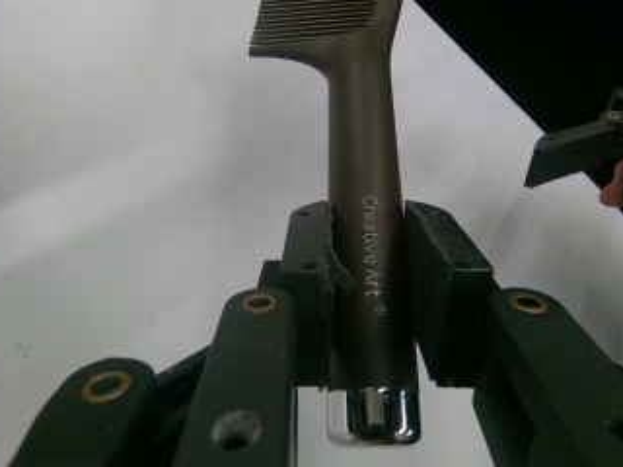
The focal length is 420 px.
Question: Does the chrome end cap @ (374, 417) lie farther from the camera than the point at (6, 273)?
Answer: no

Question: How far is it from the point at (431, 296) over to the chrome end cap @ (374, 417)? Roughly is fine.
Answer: About 1 in apart.

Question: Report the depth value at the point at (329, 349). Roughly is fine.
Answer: I'd estimate 3 in.

